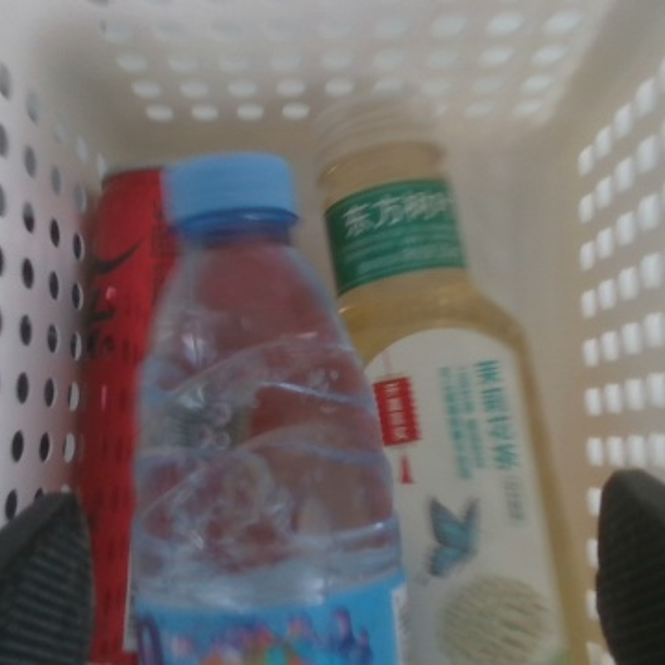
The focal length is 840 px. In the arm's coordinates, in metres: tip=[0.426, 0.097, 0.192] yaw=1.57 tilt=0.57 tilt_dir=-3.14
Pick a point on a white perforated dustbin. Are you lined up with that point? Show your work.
White perforated dustbin: at (658, 278)
Where the gripper would land: (346, 536)
Error right in the picture ≈ 0.087 m
Error up in the picture ≈ 0.064 m
Picture right, in the arm's axes = (cos(yaw), sin(yaw)) = (cos(1.57), sin(1.57)) = (0.001, 1.000)
Picture up, in the arm's axes = (-sin(yaw), cos(yaw)) = (-1.000, 0.001)
Move = error right × picture right + error up × picture up = 0.087 × (0.001, 1.000) + 0.064 × (-1.000, 0.001) = (-0.064, 0.087) m
Goal = tip + move = (0.426, 0.097) + (-0.064, 0.087) = (0.362, 0.184) m
Length of the move = √((-0.064)² + 0.087²) = 0.108 m
Lined up (within 0.02 m)? 0.108 ≥ 0.02, so no
